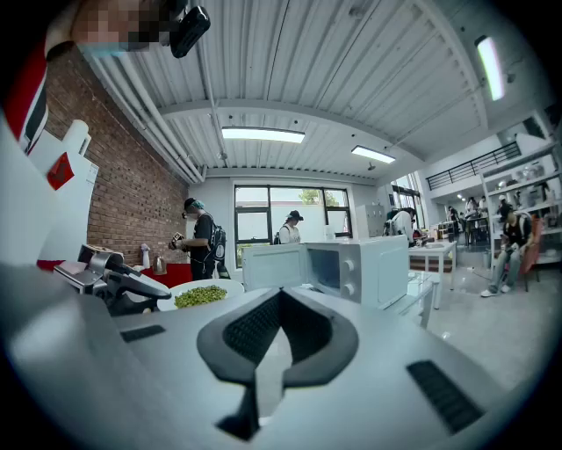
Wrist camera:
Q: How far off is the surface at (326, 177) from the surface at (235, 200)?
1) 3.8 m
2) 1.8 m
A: 2) 1.8 m
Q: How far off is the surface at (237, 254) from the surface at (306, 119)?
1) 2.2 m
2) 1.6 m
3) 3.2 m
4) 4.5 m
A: 1) 2.2 m
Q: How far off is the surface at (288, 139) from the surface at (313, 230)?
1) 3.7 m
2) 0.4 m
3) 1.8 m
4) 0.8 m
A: 3) 1.8 m
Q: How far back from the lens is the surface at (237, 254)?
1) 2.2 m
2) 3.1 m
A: 1) 2.2 m
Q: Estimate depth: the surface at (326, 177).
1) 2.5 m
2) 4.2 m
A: 1) 2.5 m
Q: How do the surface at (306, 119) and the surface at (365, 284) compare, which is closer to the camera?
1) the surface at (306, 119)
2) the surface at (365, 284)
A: 2) the surface at (365, 284)
